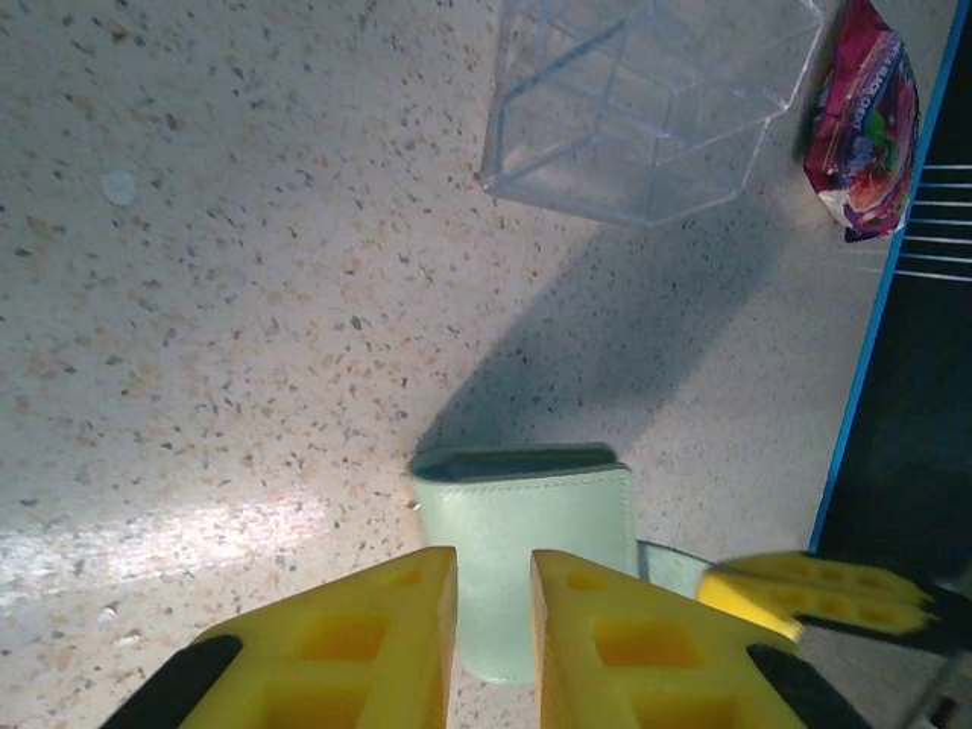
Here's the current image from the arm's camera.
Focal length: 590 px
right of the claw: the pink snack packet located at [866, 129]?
yes

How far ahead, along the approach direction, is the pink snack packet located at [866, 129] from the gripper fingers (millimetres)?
321

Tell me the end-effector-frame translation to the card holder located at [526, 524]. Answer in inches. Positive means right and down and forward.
[0.4, 2.5, 3.3]

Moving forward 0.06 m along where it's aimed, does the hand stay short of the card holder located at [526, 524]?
yes

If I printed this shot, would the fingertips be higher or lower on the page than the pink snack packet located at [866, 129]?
lower

